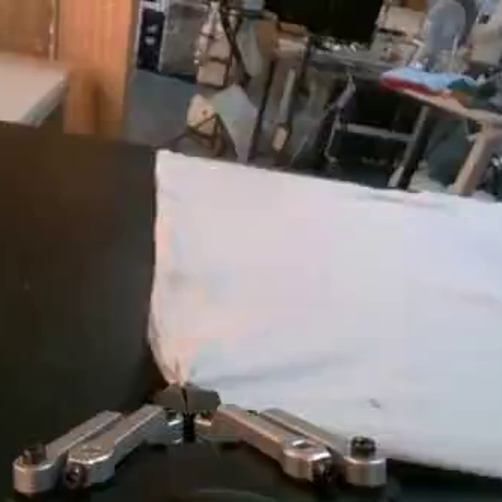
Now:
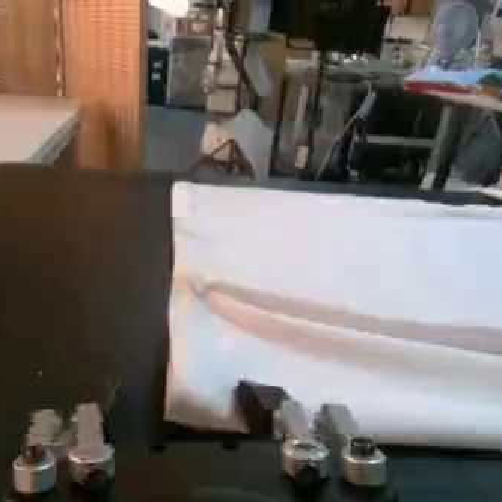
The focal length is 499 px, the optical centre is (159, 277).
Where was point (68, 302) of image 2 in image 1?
[47, 241]
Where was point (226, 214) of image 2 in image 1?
[185, 185]
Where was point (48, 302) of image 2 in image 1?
[31, 240]
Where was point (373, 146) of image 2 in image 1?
[352, 135]
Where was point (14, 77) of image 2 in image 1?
[7, 32]
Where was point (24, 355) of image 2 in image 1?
[11, 275]
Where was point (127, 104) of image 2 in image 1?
[116, 70]
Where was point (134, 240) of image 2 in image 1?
[105, 199]
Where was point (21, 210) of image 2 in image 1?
[11, 164]
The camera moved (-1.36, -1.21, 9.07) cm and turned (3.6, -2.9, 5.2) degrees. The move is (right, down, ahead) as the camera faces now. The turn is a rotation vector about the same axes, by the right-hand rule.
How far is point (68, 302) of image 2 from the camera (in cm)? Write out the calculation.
Match in image 1: (47, 241)
Lens distortion: small
With the camera's turn undone = (47, 241) rotated by (-3.6, 2.9, -5.2) degrees = (72, 282)
Parallax in y = 282 − 302 = -20 px
Pixels from centre = 282 − 277 = 5 px
Depth = (focal length × move down − pixels from centre × move ahead) ÷ parallax = (499 × (-1.21) − 5 × 9.07) ÷ (-20) = (-603.79 − 45.35) ÷ (-20) = -649.14 ÷ (-20) = 32.5 cm
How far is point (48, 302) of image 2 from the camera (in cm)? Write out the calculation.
Match in image 1: (31, 240)
Lens distortion: small
With the camera's turn undone = (31, 240) rotated by (-3.6, 2.9, -5.2) degrees = (56, 282)
Parallax in y = 282 − 302 = -20 px
Pixels from centre = 282 − 277 = 5 px
Depth = (focal length × move down − pixels from centre × move ahead) ÷ parallax = (499 × (-1.21) − 5 × 9.07) ÷ (-20) = (-603.79 − 45.35) ÷ (-20) = -649.14 ÷ (-20) = 32.5 cm
